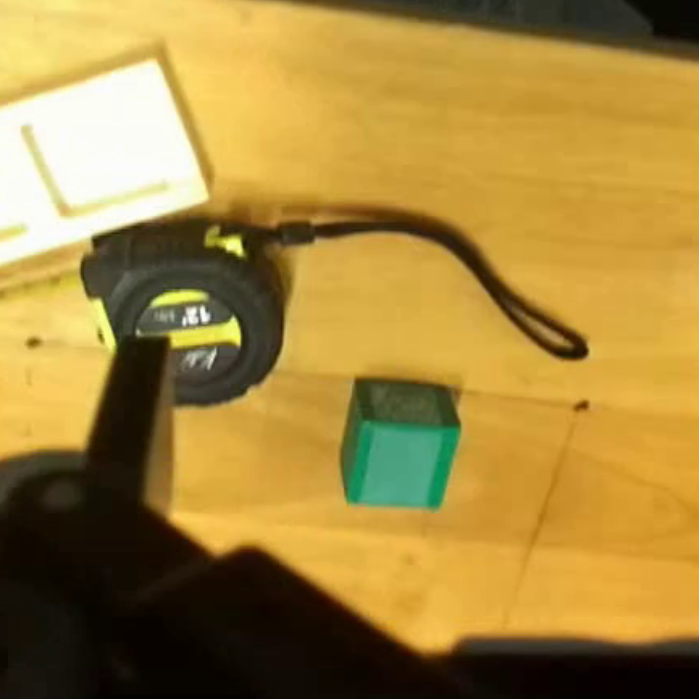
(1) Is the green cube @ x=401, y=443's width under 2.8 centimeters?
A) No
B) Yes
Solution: A) No
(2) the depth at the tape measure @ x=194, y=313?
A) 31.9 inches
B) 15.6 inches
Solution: B) 15.6 inches
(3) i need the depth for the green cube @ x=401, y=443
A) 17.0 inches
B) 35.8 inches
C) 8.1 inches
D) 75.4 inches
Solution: A) 17.0 inches
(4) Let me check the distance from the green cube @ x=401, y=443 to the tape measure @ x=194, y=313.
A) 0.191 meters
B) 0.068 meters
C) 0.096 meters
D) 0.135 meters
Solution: C) 0.096 meters
